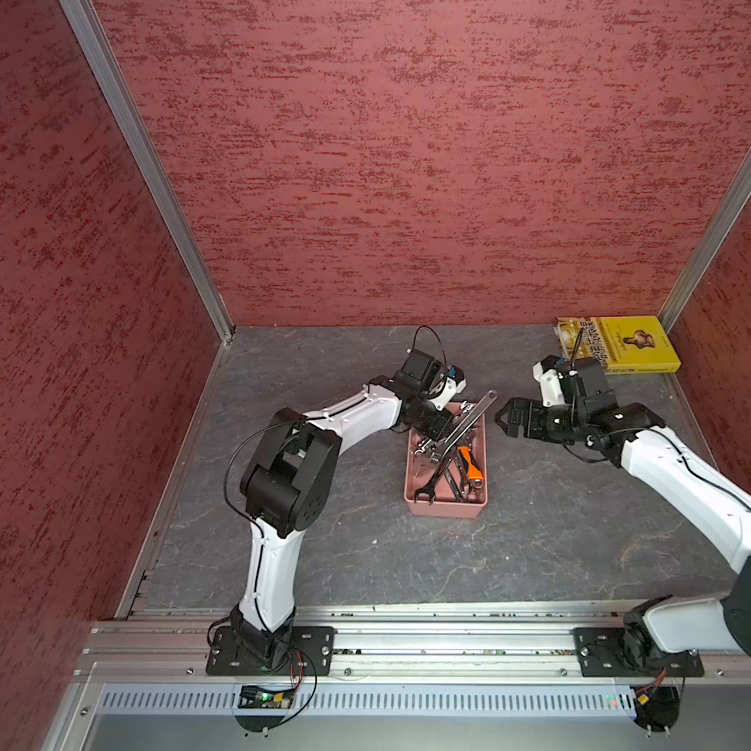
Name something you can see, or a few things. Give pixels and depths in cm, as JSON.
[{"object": "small open end wrench", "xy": [370, 490], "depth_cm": 94.6}, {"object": "aluminium front rail frame", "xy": [443, 675], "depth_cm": 74.6}, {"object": "orange handled adjustable wrench", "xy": [474, 470], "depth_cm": 89.3}, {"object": "yellow cardboard box", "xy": [629, 347], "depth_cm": 115.8}]
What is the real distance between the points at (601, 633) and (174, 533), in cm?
80.7
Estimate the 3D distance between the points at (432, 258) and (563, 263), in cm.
32.1
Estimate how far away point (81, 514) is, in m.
0.749
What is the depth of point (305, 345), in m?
1.201
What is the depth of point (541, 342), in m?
1.213
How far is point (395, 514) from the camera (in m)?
0.909
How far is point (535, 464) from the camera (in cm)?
98.8
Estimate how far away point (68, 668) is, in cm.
72.5
